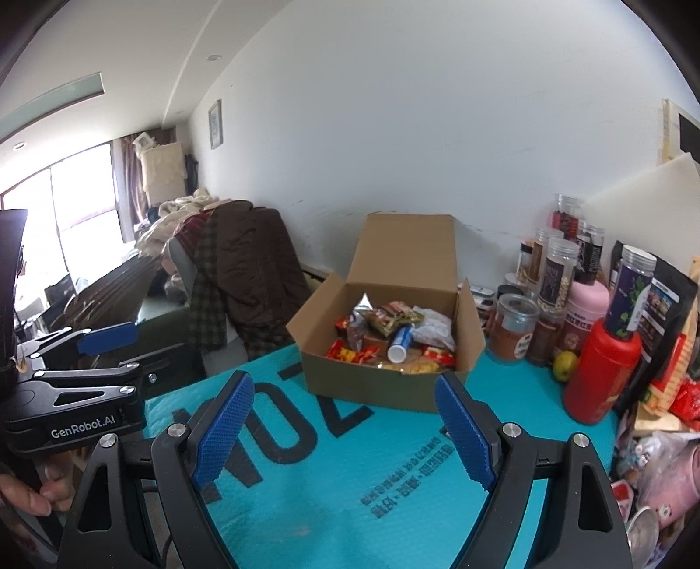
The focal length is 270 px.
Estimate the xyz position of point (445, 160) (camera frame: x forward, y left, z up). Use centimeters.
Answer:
(58.3, -25.5, 34.8)

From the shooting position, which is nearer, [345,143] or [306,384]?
[306,384]

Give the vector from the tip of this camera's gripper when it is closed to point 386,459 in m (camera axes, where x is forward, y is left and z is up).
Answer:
(0.165, -0.051, -0.167)

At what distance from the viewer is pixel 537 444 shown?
0.207 feet

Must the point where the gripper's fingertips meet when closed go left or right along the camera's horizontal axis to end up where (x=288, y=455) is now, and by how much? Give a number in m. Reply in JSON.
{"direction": "left", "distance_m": 0.074}

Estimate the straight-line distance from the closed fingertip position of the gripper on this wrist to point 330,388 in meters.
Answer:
0.275

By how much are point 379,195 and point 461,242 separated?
0.992ft

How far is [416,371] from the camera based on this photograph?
37.0cm

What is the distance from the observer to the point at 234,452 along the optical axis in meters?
0.301

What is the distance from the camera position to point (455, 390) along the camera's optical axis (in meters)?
0.098

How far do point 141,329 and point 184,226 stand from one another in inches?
17.34

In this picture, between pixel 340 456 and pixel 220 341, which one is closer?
pixel 340 456

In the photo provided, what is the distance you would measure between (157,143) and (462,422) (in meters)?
3.679

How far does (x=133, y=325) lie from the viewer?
169 mm

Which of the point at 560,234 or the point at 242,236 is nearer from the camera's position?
the point at 560,234

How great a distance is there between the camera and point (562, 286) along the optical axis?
33.1 centimetres

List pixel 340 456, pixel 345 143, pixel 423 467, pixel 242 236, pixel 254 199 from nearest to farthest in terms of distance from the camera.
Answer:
pixel 423 467, pixel 340 456, pixel 345 143, pixel 242 236, pixel 254 199

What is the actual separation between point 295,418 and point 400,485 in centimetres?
17.8

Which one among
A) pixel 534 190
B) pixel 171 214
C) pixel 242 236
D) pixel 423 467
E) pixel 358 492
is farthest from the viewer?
pixel 171 214

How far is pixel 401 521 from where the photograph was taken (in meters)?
0.216

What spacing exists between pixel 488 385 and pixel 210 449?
17.21 inches

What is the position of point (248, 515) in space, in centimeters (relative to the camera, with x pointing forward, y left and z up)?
(22.0, 11.1, -25.0)

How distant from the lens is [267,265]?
3.156 feet

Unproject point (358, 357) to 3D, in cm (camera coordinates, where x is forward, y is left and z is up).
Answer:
(43.3, -2.3, -9.7)

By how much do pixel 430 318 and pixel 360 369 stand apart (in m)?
0.195

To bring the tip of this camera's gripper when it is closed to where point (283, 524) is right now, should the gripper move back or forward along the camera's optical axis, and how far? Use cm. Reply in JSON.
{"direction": "forward", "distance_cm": 8.6}

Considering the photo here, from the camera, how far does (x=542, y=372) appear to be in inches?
15.36
